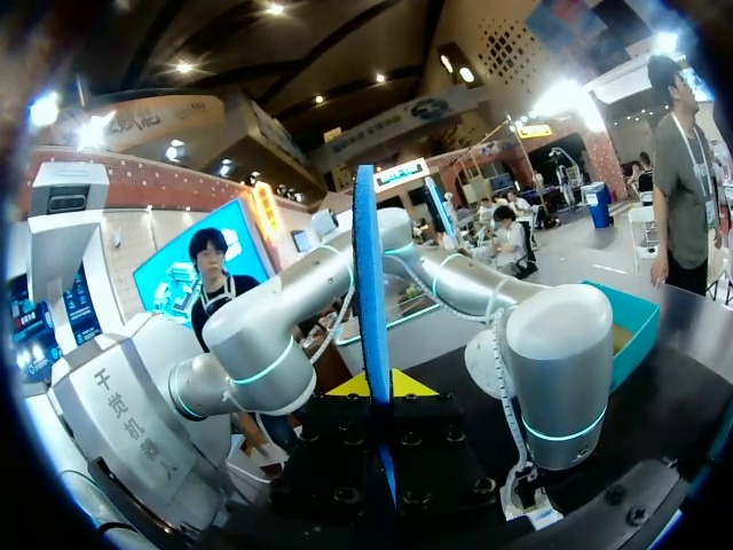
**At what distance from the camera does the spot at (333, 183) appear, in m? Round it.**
6.47

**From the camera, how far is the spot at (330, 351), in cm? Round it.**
187

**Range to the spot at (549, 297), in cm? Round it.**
16

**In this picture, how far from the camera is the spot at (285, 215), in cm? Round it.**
543

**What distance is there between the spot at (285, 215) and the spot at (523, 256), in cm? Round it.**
520

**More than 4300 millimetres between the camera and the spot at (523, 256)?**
No

